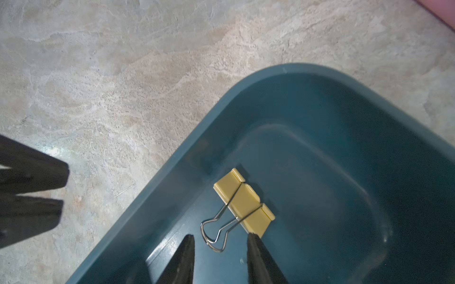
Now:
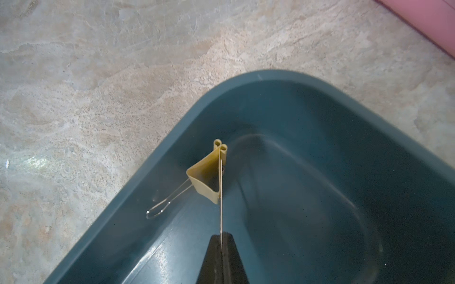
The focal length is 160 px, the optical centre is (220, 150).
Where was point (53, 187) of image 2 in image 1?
[83, 162]
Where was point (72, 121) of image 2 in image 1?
[99, 103]
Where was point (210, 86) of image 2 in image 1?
[225, 71]
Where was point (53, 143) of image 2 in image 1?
[83, 123]
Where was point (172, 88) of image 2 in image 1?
[189, 73]
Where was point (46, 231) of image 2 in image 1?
[79, 200]
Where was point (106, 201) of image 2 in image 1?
[131, 175]
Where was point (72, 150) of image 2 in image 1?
[99, 130]
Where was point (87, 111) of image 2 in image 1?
[112, 94]
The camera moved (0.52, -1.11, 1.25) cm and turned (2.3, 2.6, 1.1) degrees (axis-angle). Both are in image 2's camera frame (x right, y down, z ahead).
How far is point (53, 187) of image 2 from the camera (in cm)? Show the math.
Same point in image 1: (83, 162)
Lens distortion: small
Corrected for the turn = (83, 162) rotated by (-2.3, -2.6, -1.1) degrees = (70, 172)
Parallax in x = 70 − 53 = 17 px
Pixels from centre = 70 − 220 = -150 px
Depth = (focal length × move right − pixels from centre × move ahead) / parallax = (160 × 0.52 − (-150) × 1.25) / 17 = (83.2 − (-187.5)) / 17 = 270.7 / 17 = 15.9 cm
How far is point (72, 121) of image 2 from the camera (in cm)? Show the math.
Same point in image 1: (99, 103)
Lens distortion: small
Corrected for the turn = (99, 103) rotated by (-2.3, -2.6, -1.1) degrees = (88, 111)
Parallax in x = 88 − 72 = 16 px
Pixels from centre = 88 − 220 = -132 px
Depth = (focal length × move right − pixels from centre × move ahead) / parallax = (160 × 0.52 − (-132) × 1.25) / 16 = (83.2 − (-165)) / 16 = 248.2 / 16 = 15.5 cm
